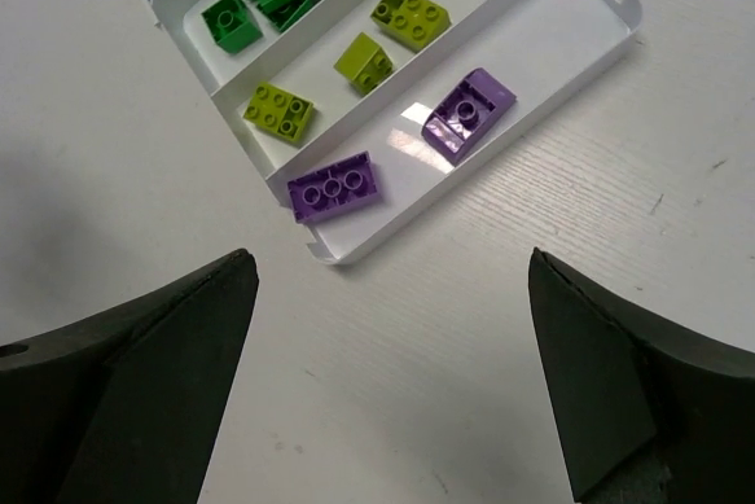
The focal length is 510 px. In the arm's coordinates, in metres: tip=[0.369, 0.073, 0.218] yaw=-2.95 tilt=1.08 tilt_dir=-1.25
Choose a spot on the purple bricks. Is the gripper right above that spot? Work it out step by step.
Purple bricks: pixel (334, 188)
Where the gripper would land: (473, 283)
Gap right in the picture ≈ -0.095 m
Gap up in the picture ≈ 0.065 m
Picture right, in the arm's axes = (cos(yaw), sin(yaw)) = (cos(-2.95), sin(-2.95)) = (-0.982, -0.190)
Picture up, in the arm's axes = (-sin(yaw), cos(yaw)) = (0.190, -0.982)
Move = gap right × picture right + gap up × picture up = -0.095 × (-0.982, -0.190) + 0.065 × (0.190, -0.982) = (0.106, -0.046) m
Goal = tip + move = (0.369, 0.073) + (0.106, -0.046) = (0.475, 0.027) m
Distance to move = √(0.106² + (-0.046)²) = 0.116 m
Lined up (within 0.02 m)? 0.116 ≥ 0.02, so no
